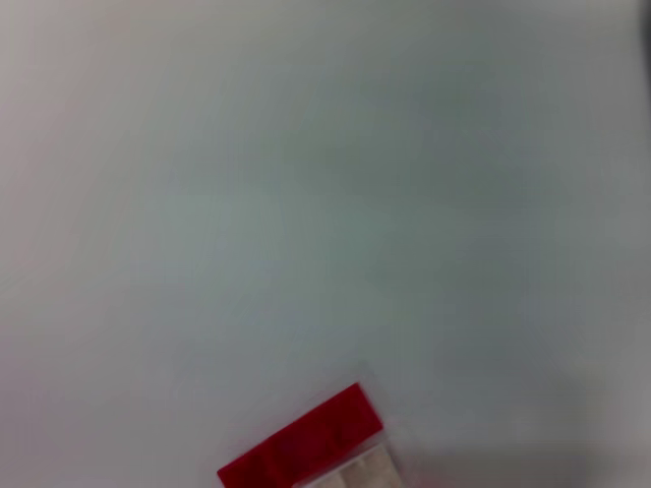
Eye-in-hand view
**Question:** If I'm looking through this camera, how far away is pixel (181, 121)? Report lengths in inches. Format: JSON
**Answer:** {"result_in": 8.5}

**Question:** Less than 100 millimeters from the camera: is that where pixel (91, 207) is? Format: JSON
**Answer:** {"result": false}

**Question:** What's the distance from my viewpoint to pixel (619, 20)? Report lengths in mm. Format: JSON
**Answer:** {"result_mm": 255}

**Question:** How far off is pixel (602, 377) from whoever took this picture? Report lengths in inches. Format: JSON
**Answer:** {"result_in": 8.3}

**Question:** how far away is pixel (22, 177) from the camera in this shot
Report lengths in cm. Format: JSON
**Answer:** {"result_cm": 20.2}

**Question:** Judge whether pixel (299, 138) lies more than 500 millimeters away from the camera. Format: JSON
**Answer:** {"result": false}

